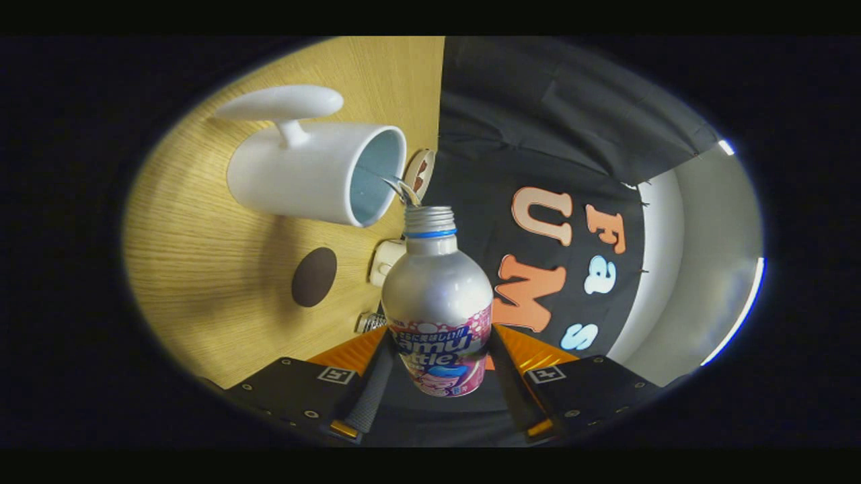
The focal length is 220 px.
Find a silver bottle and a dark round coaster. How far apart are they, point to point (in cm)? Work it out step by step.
Silver bottle: at (437, 296), depth ≈ 10.3 cm
Dark round coaster: at (314, 276), depth ≈ 26.0 cm
Gap across the image ≈ 16.4 cm
Depth gap = 26.0 − 10.3 = 15.7 cm
Distance = √(gap across the image² + depth gap²) = √(16.4² + 15.7²) = 22.7 cm
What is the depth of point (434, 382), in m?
0.12
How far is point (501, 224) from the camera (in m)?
0.81
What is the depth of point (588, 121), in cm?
56.4
